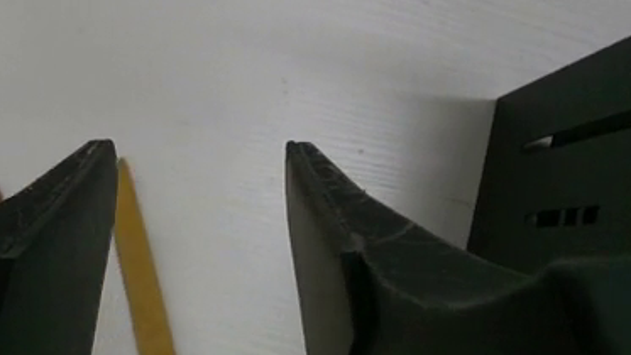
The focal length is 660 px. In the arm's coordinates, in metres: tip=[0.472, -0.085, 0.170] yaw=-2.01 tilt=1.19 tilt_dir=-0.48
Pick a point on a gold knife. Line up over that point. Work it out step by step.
Gold knife: pixel (132, 242)
Where the gripper would land: (182, 219)
Gap right in the image ≈ -0.022 m
Gap up in the image ≈ -0.010 m
Image right, in the arm's axes = (cos(yaw), sin(yaw)) = (cos(-2.01), sin(-2.01)) = (-0.425, -0.905)
Image up, in the arm's axes = (-sin(yaw), cos(yaw)) = (0.905, -0.425)
Move = gap right · image right + gap up · image up = -0.022 · (-0.425, -0.905) + (-0.010) · (0.905, -0.425) = (0.000, 0.024) m
New position = tip + move = (0.472, -0.085) + (0.000, 0.024) = (0.472, -0.061) m
Distance to move = √(0.000² + 0.024²) = 0.024 m
Lined up before moving (within 0.02 m)? 0.024 ≥ 0.02, so no
